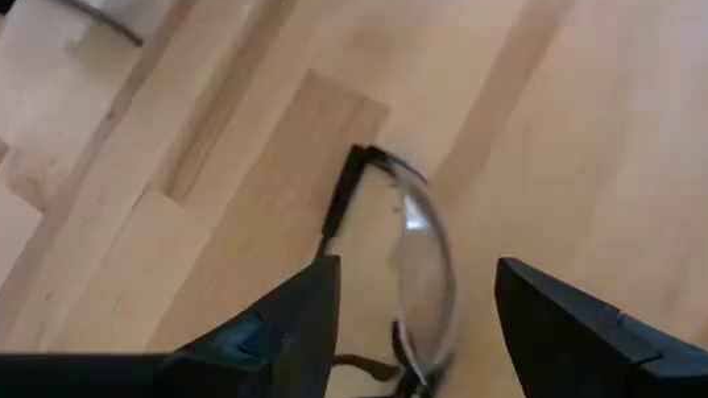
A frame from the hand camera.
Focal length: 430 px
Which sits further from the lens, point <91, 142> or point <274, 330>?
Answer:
Point <91, 142> is the more distant one.
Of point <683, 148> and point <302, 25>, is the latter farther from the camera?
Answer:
yes
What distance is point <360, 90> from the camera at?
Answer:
It's about 190 mm away.
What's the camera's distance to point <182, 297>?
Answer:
It's 191 mm away.
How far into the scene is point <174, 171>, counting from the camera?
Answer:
Roughly 205 mm from the viewpoint.
